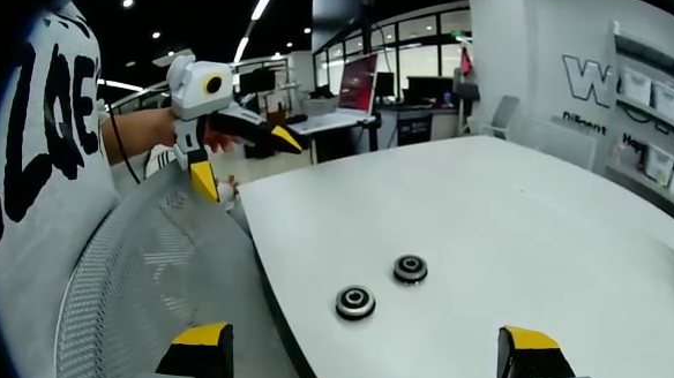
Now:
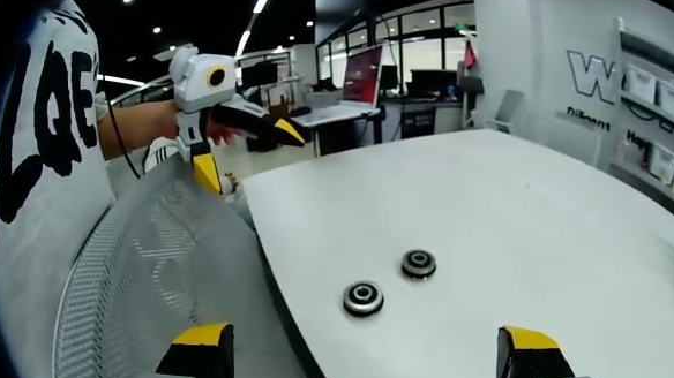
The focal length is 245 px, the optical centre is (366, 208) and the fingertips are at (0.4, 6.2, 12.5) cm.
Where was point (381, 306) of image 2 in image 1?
[372, 309]
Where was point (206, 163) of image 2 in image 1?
[203, 170]
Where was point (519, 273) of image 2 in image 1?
[512, 277]
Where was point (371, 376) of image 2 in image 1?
out of view
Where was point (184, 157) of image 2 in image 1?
[181, 164]
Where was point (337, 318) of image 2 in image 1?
[330, 322]
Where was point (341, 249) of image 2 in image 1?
[334, 255]
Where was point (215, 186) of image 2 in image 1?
[212, 193]
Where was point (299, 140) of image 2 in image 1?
[296, 147]
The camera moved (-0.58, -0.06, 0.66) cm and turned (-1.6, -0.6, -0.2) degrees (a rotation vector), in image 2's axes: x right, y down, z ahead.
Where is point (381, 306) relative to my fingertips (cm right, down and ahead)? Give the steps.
In image 1: (372, 309)
Lens distortion: small
With the camera's turn undone = (372, 309) rotated by (1.6, 0.6, 0.2) degrees = (374, 301)
Parallax in x = 374 - 381 = -7 px, too small to triangulate
Estimated depth ~ 24.7 cm
Right of the camera ~ 1.6 cm
Down from the camera ~ 10.5 cm
Offset = (right, down, depth) - fingertips = (1.6, 10.5, 24.7) - (0.4, 6.2, 12.5) = (1.2, 4.3, 12.2) cm
Would the fingertips close on that exact spot? no
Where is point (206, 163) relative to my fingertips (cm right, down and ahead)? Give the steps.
In image 1: (203, 170)
Lens distortion: too large to triangulate
Estimated depth ~ 22.7 cm
Right of the camera ~ -17.7 cm
Down from the camera ~ -5.0 cm
Offset = (right, down, depth) - fingertips = (-17.7, -5.0, 22.7) - (0.4, 6.2, 12.5) = (-18.1, -11.2, 10.2) cm
Would the fingertips close on that exact spot? no
